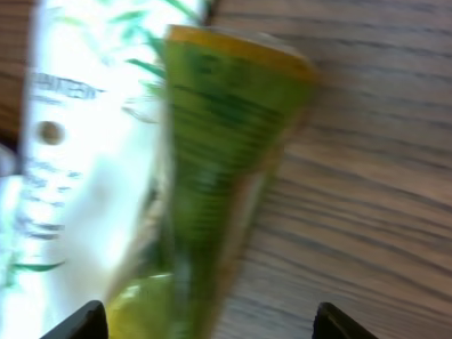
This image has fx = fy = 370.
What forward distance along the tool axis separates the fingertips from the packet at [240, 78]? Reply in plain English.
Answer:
Moving straight along its axis, the tool tip reaches the level of the packet at [240, 78] after 17 millimetres.
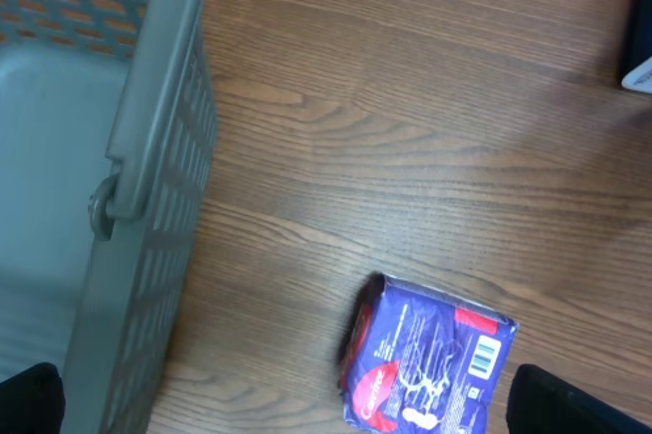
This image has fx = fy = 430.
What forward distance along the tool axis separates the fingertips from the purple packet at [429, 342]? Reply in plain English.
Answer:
Moving straight along its axis, the tool tip reaches the level of the purple packet at [429, 342] after 203 millimetres.
